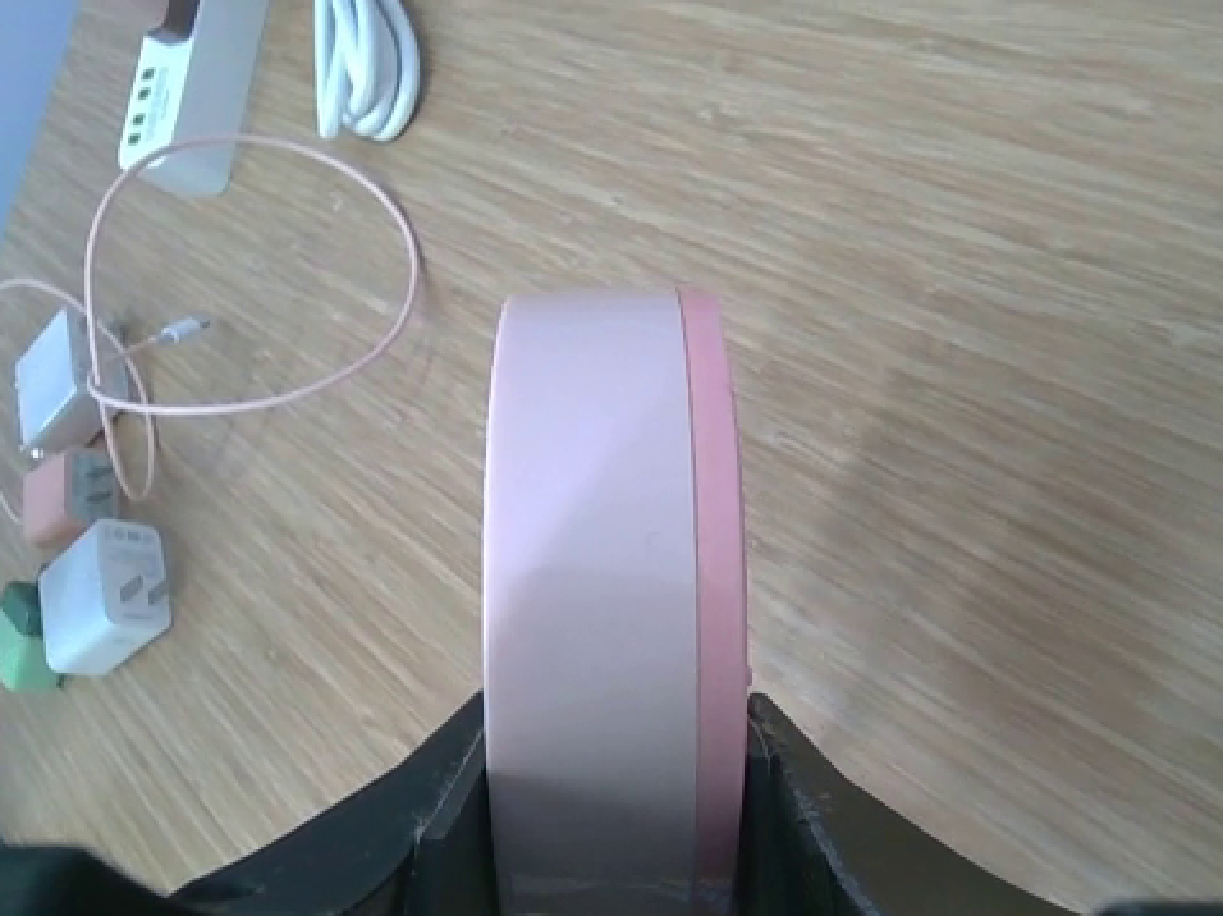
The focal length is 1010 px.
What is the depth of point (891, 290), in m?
0.267
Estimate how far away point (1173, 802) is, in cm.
21.5
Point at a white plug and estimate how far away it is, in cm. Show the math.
Position in the image: (103, 589)
Opposite edges: (96, 523), (112, 668)
Size in pixels = √((112 - 96)² + (668 - 523)²) = 146 px
Physical size ≈ 6.8 cm
Distance = focal length · physical size / size in pixels = 1010 · 6.8 / 146 = 47.0 cm
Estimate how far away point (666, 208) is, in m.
0.315
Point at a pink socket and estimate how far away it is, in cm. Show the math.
Position in the image: (615, 472)
Opposite edges: (484, 631), (745, 631)
Size in pixels = 745 - 484 = 261 px
Physical size ≈ 2.7 cm
Distance = focal length · physical size / size in pixels = 1010 · 2.7 / 261 = 10.4 cm
